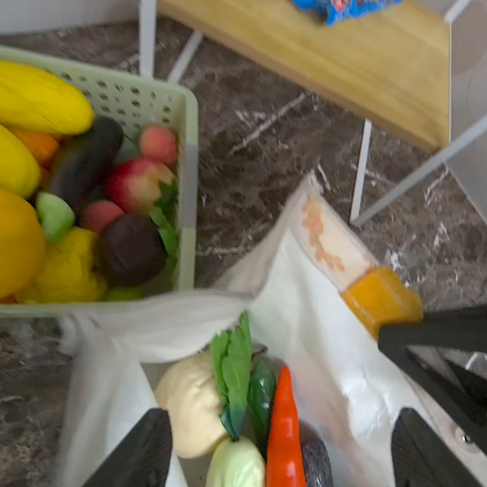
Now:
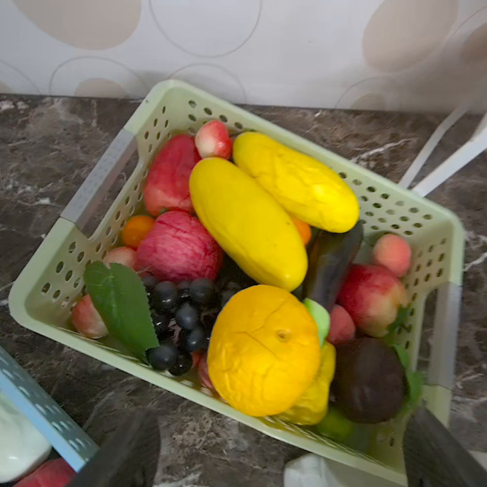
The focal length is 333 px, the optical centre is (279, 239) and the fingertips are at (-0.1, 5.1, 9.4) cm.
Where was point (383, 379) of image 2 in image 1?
[134, 240]
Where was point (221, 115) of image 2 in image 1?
out of view
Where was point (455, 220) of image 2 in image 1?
[188, 94]
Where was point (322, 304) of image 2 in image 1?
[59, 195]
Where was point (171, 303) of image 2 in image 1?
out of view
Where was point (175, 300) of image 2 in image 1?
out of view
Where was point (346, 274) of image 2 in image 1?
[99, 169]
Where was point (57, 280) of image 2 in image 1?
out of view
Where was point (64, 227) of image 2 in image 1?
out of view
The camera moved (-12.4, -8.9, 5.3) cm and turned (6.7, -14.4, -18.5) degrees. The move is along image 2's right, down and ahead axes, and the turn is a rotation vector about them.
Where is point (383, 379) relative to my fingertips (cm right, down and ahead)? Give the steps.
Same point in image 1: (134, 240)
Lens distortion: small
Without the rotation = (134, 240) rotated by (-6.7, 14.4, 18.5) degrees = (225, 247)
Disparity in x = 225 - 383 = -158 px
Pixels from centre = 225 - 279 = -54 px
Depth = (focal length * move right - pixels from centre * move ahead) / disparity = (333 * (-12.4) - (-54) * 5.3) / (-158) = (-4129.2 - (-286.2)) / (-158) = -3843 / (-158) = 24.3 cm
Right of the camera ≈ 7.6 cm
Down from the camera ≈ 9.6 cm
Offset = (right, down, depth) - fingertips = (7.6, 9.6, 24.3) - (-0.1, 5.1, 9.4) = (7.7, 4.5, 14.9) cm
Would closing now pinch that exact spot? no
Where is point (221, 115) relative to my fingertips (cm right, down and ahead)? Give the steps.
Same point in image 1: out of view, so can't triangulate
Depth by eye ≈ 29.9 cm
Right of the camera ≈ -5.2 cm
Down from the camera ≈ -10.4 cm
Offset = (right, down, depth) - fingertips = (-5.2, -10.4, 29.9) - (-0.1, 5.1, 9.4) = (-5.1, -15.5, 20.5) cm
Would closing now pinch that exact spot? no
